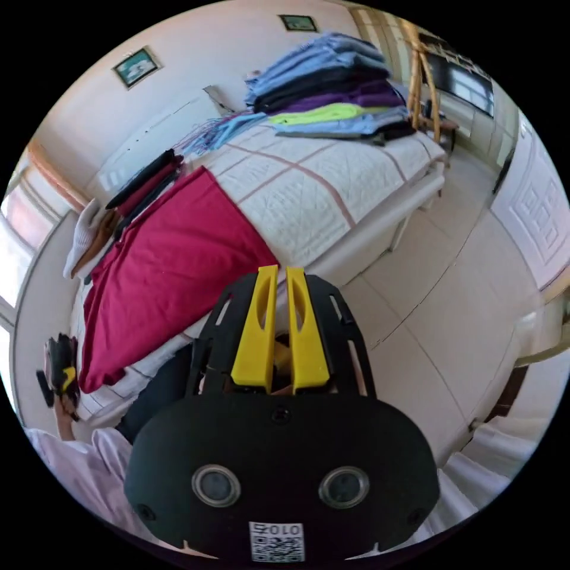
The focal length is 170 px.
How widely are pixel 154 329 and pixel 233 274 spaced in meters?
0.189

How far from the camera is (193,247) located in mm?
278

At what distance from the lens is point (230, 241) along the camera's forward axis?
0.867 ft

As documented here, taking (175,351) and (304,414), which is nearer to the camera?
(304,414)

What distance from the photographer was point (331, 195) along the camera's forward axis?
26.0 centimetres

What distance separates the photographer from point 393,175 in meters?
0.262

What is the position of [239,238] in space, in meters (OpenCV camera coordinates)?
(-0.076, -0.087, 0.263)

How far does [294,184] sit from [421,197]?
39.7cm

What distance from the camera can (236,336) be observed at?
0.075 meters

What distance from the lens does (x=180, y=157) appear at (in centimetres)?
50.3

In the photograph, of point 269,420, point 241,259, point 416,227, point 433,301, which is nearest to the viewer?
point 269,420

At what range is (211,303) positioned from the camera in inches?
10.50

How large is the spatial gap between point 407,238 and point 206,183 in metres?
1.025

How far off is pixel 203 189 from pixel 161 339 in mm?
373

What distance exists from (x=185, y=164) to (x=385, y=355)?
1.330 metres

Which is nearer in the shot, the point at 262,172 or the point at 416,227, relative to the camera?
the point at 262,172

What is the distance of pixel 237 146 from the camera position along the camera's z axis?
0.473 meters

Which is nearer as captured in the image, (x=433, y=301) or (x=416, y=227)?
(x=433, y=301)

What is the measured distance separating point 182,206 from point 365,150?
46.6cm

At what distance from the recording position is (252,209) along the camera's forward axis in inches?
10.89

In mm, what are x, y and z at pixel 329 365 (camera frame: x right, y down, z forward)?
(19, 31, 65)

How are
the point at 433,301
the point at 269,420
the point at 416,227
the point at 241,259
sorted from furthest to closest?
the point at 416,227, the point at 433,301, the point at 241,259, the point at 269,420

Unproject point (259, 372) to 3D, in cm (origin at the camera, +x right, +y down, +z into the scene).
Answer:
(-1.0, 3.3, 6.2)
